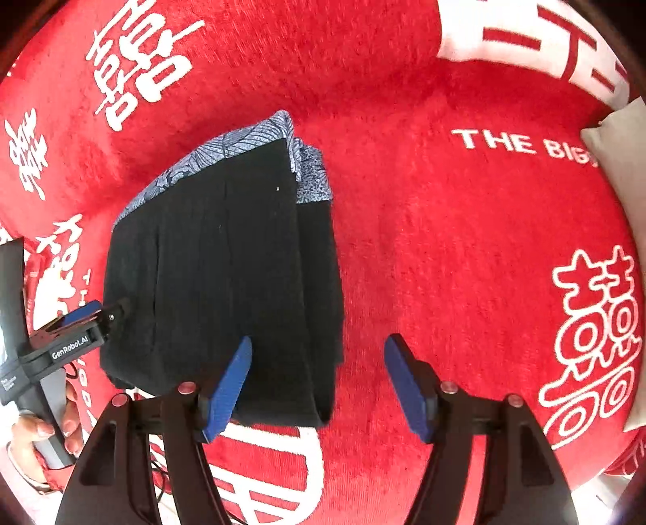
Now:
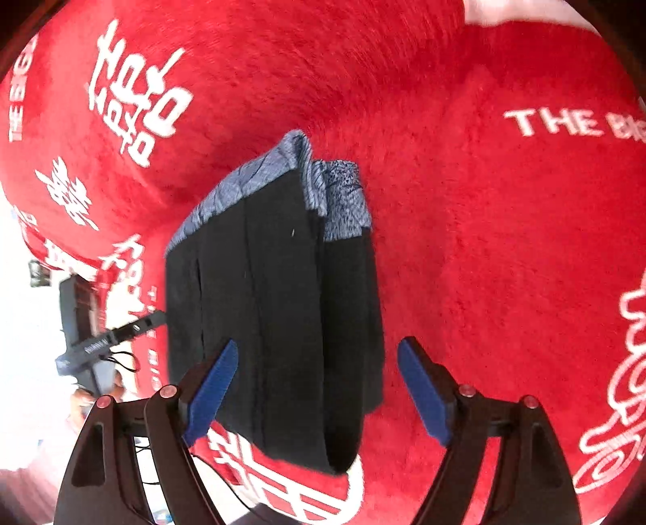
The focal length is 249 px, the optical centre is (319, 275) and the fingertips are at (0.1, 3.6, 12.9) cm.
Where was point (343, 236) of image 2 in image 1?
[314, 199]
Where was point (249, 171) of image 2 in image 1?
[236, 136]
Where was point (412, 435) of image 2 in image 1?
[375, 398]
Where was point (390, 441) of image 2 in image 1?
[351, 409]
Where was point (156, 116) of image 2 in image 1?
[150, 79]
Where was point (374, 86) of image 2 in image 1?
[347, 94]
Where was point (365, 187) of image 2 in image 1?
[327, 172]
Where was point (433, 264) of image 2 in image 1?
[387, 240]
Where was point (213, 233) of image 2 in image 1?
[182, 195]
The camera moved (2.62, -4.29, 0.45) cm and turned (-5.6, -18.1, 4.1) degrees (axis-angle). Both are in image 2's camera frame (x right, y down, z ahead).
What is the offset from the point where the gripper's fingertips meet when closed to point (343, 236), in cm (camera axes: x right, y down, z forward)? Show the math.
Match in image 1: (314, 199)
Lens distortion: small
Corrected for the turn = (314, 199) rotated by (5.6, 18.1, -4.1) degrees = (389, 165)
Disparity in y = 165 − 236 = -71 px
Pixels from centre = 165 − 275 = -110 px
Depth = (focal length × move down − pixels from centre × move ahead) / disparity = (249 × (-4.29) − (-110) × 0.45) / (-71) = (-1068.21 − (-49.5)) / (-71) = -1018.71 / (-71) = 14.3 cm
Right of the camera = (x − centre x) × depth / focal length = (343 − 319) × 14.3 / 249 = 1.4 cm
Down from the camera = (y − centre y) × depth / focal length = (236 − 275) × 14.3 / 249 = -2.2 cm
Offset = (right, down, depth) − fingertips = (1.4, -2.2, 14.3) − (0.1, 3.6, 12.9) = (1.3, -5.8, 1.4) cm
If I closed now, would that point be between the fingertips? no
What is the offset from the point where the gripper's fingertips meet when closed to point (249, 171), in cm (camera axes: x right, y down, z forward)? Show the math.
Match in image 1: (236, 136)
Lens distortion: too large to triangulate
Estimated depth ≈ 14.4 cm
Right of the camera ≈ -4.4 cm
Down from the camera ≈ -6.6 cm
Offset = (right, down, depth) − fingertips = (-4.4, -6.6, 14.4) − (0.1, 3.6, 12.9) = (-4.5, -10.2, 1.5) cm
If I closed now, would that point be between the fingertips? no
